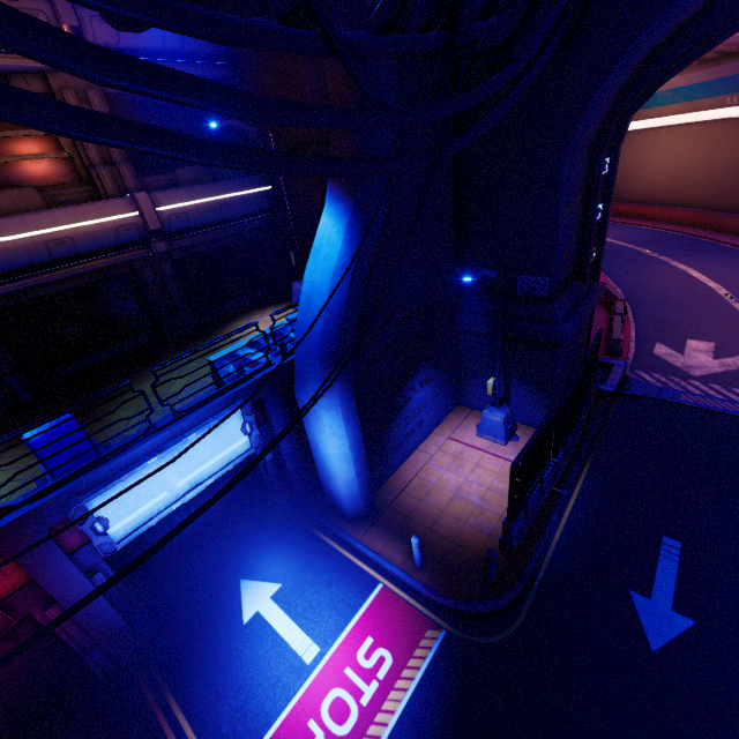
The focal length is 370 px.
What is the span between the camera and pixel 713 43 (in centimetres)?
978

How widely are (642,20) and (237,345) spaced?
36.5 feet

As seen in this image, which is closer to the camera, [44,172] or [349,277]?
[349,277]

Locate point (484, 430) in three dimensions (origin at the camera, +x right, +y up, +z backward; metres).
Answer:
(3.94, -2.08, -12.67)

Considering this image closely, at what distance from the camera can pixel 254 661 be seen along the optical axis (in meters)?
8.11

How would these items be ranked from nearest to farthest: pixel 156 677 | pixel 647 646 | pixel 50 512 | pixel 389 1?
pixel 389 1 → pixel 50 512 → pixel 647 646 → pixel 156 677

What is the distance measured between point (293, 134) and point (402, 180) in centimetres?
533

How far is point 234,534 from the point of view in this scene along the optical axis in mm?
10766

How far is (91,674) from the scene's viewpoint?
834 centimetres

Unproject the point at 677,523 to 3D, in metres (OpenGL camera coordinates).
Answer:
(7.81, -3.91, -9.38)

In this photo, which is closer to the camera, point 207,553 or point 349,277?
point 349,277

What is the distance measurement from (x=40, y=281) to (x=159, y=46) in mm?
7474

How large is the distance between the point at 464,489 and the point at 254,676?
22.5 ft

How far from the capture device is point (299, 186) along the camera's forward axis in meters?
13.0

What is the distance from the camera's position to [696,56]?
1005 centimetres

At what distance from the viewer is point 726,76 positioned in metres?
25.7

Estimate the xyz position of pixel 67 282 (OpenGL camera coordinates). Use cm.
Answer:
(-889, 257, -1088)

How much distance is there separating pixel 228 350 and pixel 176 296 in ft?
16.7

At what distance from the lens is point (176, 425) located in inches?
308

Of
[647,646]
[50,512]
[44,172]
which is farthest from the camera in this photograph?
[44,172]

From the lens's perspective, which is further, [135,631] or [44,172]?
[44,172]

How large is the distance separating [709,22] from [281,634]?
55.8 feet

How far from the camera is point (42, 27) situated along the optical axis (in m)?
1.76
